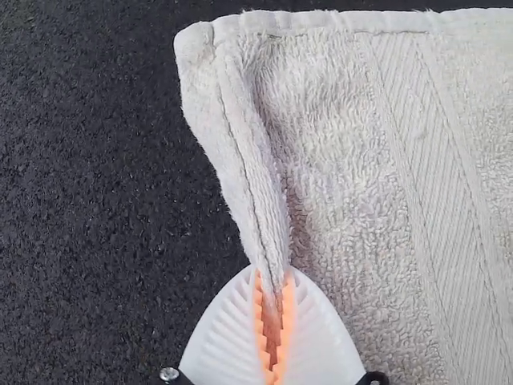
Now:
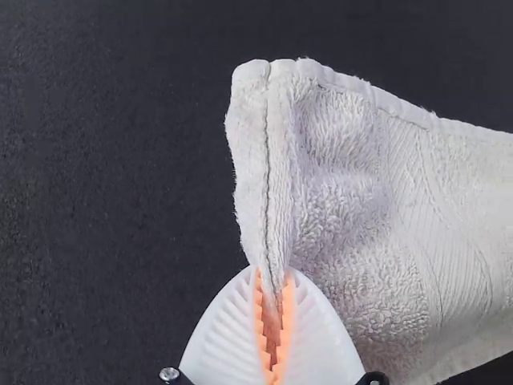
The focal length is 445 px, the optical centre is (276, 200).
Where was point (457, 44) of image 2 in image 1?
out of view
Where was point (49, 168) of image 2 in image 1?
out of view
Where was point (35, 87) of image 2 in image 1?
out of view
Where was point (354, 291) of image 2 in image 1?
moved
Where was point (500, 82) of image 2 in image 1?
out of view
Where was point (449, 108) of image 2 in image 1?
out of view
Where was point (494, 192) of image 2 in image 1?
out of view
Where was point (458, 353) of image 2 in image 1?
out of view
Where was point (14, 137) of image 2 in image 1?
out of view
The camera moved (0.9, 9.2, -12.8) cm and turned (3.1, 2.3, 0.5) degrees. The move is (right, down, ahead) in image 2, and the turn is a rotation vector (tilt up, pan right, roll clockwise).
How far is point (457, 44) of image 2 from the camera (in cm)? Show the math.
Match in image 1: out of view, so can't triangulate
Estimated depth ≈ 26.4 cm
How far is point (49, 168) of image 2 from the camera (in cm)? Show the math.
Match in image 1: out of view, so can't triangulate
Estimated depth ≈ 21.7 cm
